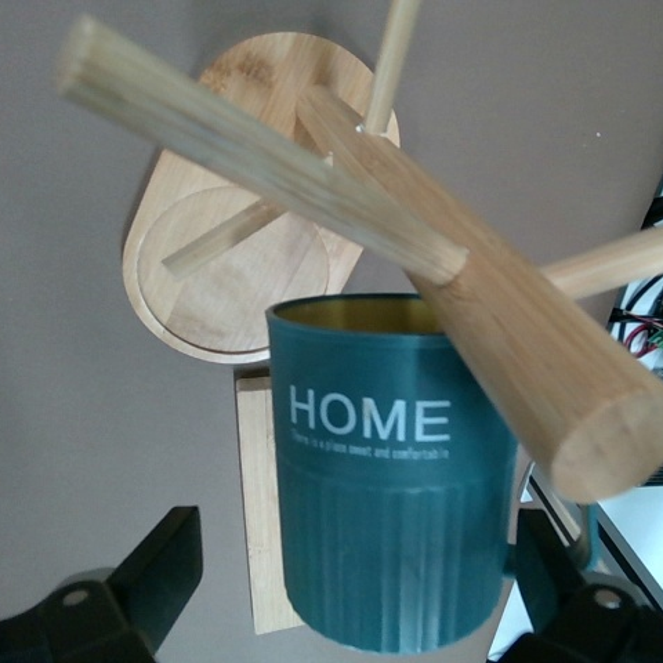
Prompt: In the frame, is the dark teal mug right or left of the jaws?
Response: Right

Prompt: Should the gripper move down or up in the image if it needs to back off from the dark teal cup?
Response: Down

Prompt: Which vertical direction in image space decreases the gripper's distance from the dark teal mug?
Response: Up

